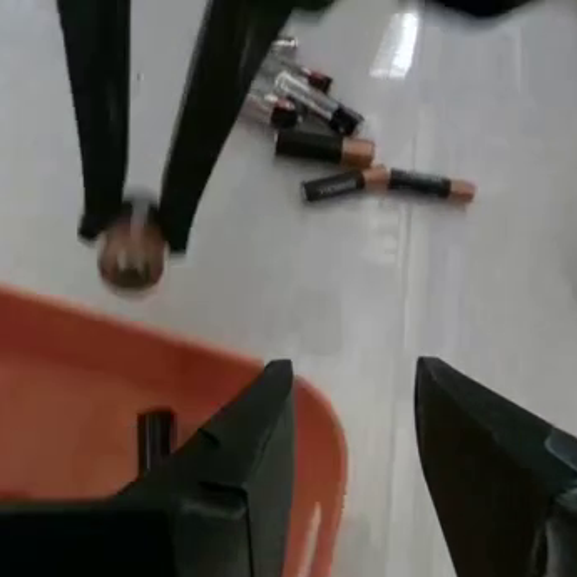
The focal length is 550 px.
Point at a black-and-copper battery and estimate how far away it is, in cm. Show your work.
Location: (331, 149)
Edge pixels: (276, 141), (373, 155)
Apparent size = √((373 - 276)² + (155 - 141)²) = 98 px
Physical size ≈ 4.7 cm
Distance = focal length × physical size / apparent size = 550 × 4.7 / 98 = 26.4 cm
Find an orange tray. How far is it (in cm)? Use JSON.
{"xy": [24, 377], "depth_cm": 20.9}
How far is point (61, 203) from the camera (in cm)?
24.6
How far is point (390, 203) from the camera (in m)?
0.267
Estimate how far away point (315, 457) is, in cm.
17.7
